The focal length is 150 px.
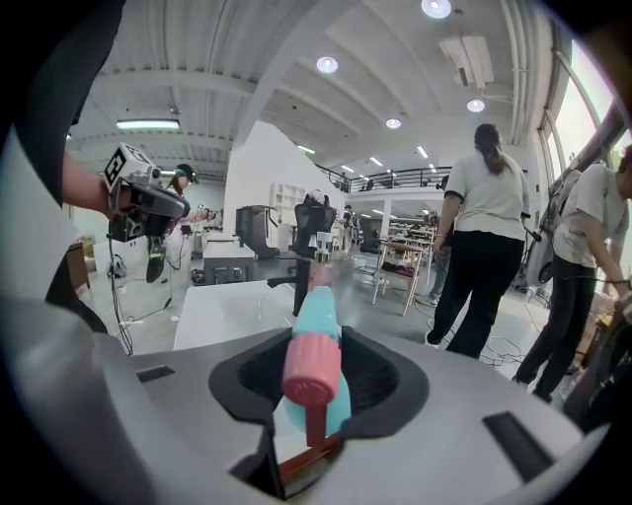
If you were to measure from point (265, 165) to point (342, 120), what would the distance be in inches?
186.22

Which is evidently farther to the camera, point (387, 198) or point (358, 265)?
point (387, 198)

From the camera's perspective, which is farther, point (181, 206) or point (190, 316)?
point (190, 316)

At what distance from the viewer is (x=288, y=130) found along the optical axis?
584.8 centimetres

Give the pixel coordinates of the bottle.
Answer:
(323, 313)

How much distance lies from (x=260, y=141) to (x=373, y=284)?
4.412m

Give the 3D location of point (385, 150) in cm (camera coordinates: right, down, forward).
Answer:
(322.8, -497.1, 598.0)

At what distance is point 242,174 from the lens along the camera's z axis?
309.2 cm

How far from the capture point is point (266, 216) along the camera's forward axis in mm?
2953

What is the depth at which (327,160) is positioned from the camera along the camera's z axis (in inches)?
306.11

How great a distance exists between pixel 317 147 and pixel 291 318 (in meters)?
9.255

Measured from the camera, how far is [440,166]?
4.340 meters

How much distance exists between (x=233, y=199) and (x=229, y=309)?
10.923 feet

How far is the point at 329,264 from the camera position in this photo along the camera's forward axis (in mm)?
359

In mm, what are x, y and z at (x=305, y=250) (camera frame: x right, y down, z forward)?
(-168, -53, 2010)

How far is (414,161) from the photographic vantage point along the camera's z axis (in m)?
5.864

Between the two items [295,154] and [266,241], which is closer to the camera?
[266,241]

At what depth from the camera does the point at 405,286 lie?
7.270ft
